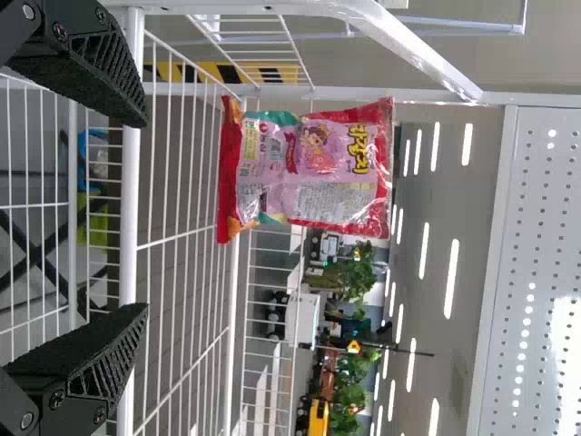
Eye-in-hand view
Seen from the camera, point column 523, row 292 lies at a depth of 45.3 cm.
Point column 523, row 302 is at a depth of 45.5 cm.
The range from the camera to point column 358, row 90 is 46.1 cm.
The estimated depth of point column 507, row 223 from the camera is 44.8 cm.
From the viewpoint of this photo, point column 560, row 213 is 43.8 cm away.
